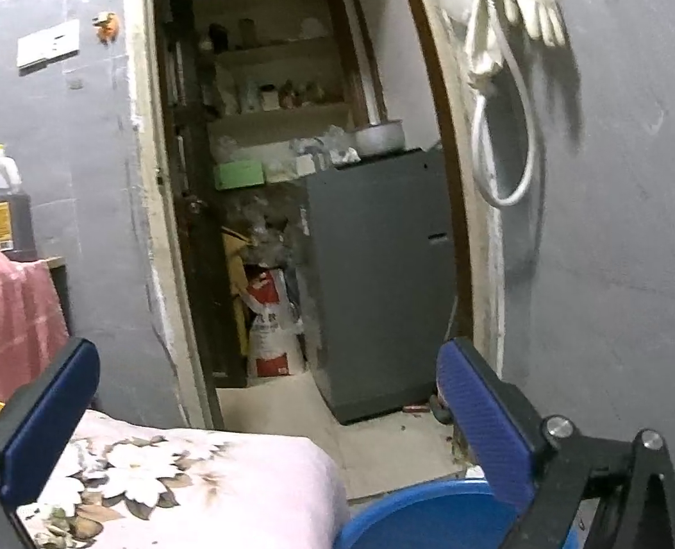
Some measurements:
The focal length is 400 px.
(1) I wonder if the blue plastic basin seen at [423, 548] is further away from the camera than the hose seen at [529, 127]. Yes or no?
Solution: No.
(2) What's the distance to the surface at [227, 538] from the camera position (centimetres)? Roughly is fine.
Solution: 28 cm.
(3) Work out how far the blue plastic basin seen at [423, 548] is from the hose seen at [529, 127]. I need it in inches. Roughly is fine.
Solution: 30 in.
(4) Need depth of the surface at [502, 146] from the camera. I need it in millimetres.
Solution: 812 mm.
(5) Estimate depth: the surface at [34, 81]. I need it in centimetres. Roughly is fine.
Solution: 61 cm.
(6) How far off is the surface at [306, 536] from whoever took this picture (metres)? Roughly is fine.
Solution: 0.29 m.
